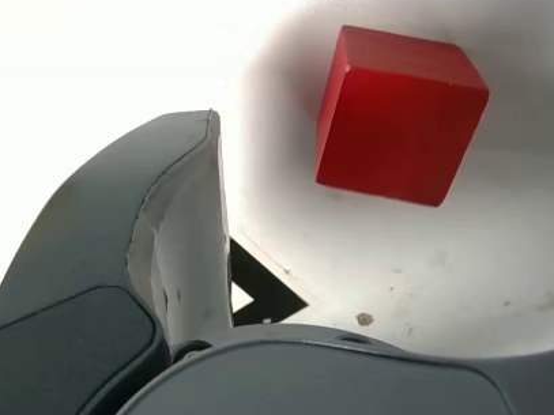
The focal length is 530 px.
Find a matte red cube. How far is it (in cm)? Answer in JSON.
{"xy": [404, 97], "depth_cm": 14.7}
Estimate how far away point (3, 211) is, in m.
0.248
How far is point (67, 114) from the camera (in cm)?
21.5
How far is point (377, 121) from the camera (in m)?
0.152
